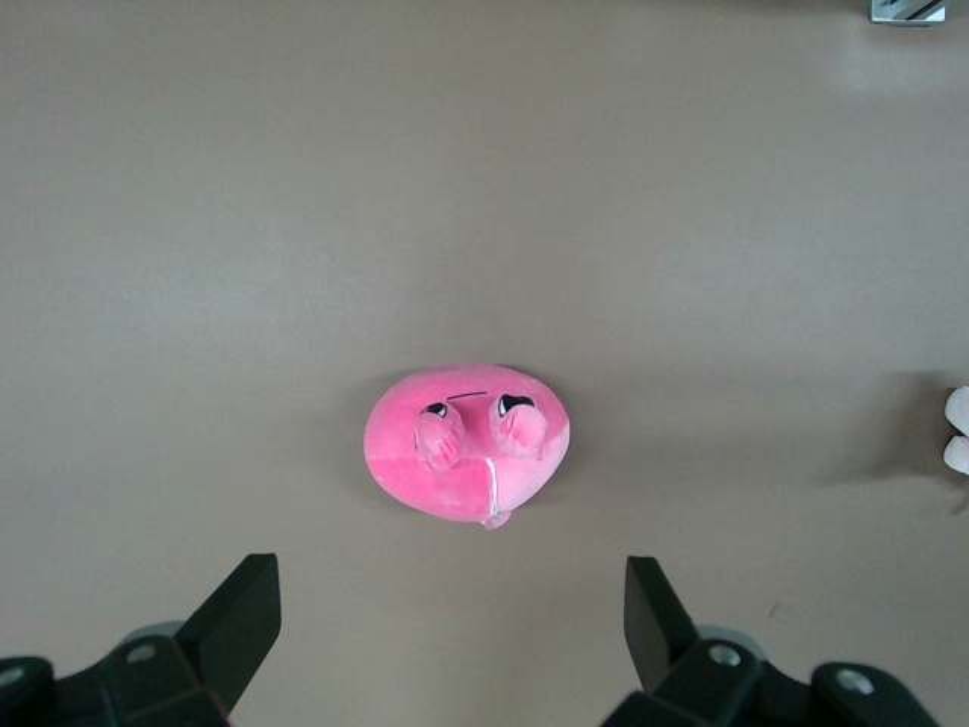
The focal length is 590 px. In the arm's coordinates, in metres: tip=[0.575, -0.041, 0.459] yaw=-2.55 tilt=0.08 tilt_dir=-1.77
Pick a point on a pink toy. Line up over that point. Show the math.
Pink toy: pixel (462, 439)
Where the gripper would land: (455, 442)
Offset right in the image ≈ 0.006 m
Offset up in the image ≈ 0.000 m
Image right, in the arm's axes = (cos(yaw), sin(yaw)) = (cos(-2.55), sin(-2.55)) = (-0.830, -0.558)
Image up, in the arm's axes = (-sin(yaw), cos(yaw)) = (0.558, -0.830)
Move = offset right × image right + offset up × image up = 0.006 × (-0.830, -0.558) + 0.000 × (0.558, -0.830) = (-0.005, -0.003) m
New position = tip + move = (0.575, -0.041) + (-0.005, -0.003) = (0.570, -0.044) m
Length of the move = √((-0.005)² + (-0.003)²) = 0.006 m
Lined up to begin with (within 0.02 m)? 0.006 < 0.02, so yes
